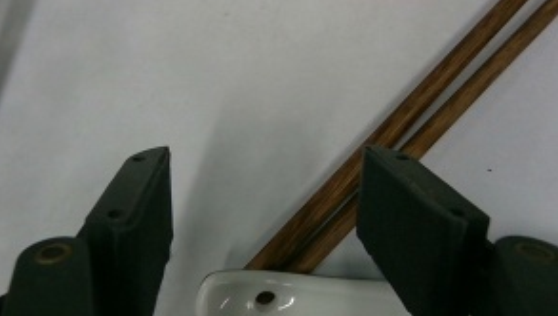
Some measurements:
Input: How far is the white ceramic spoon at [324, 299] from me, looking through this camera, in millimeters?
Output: It's about 130 mm away.
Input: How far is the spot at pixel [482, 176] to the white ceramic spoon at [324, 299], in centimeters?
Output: About 6.4 cm.
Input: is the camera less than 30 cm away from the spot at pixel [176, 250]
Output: yes
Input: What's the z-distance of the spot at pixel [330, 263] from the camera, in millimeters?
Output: Roughly 136 mm.
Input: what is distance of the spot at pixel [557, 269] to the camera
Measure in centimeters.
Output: 6.7 cm, roughly.
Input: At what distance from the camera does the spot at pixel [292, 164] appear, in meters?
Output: The depth is 0.133 m.
